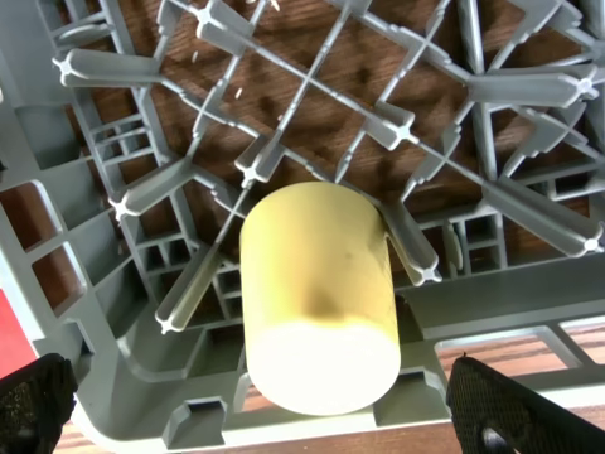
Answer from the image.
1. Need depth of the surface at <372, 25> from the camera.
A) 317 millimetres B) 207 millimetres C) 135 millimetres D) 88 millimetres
B) 207 millimetres
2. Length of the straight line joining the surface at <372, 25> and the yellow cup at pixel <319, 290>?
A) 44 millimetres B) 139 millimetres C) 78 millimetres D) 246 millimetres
B) 139 millimetres
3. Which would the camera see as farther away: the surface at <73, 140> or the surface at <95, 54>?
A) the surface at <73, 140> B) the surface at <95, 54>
A) the surface at <73, 140>
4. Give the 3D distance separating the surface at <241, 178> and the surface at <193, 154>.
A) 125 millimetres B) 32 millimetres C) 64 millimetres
B) 32 millimetres
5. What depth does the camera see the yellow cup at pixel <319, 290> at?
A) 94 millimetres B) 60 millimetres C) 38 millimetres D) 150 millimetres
D) 150 millimetres
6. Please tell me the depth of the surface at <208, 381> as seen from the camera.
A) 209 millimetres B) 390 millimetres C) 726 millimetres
A) 209 millimetres
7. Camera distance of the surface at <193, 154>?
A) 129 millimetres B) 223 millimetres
B) 223 millimetres
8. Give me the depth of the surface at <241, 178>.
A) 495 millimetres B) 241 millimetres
B) 241 millimetres
